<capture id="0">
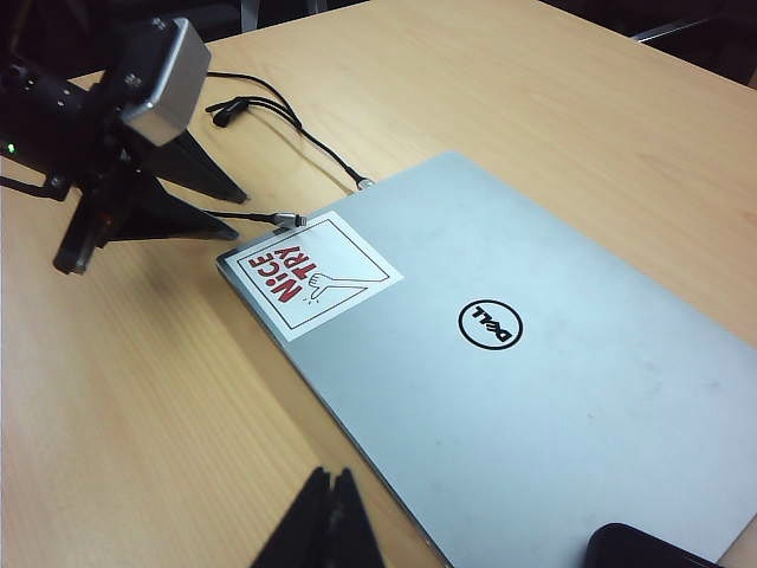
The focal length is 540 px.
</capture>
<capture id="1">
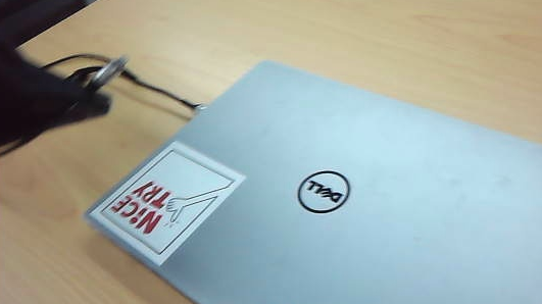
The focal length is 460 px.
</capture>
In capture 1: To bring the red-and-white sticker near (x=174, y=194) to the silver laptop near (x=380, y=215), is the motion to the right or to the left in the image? right
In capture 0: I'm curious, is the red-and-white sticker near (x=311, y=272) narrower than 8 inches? yes
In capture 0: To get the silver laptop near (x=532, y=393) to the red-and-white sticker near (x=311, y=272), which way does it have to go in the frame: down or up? up
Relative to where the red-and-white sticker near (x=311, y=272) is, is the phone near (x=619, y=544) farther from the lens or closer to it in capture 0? closer
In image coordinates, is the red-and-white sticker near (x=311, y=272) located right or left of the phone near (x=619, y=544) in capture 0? left
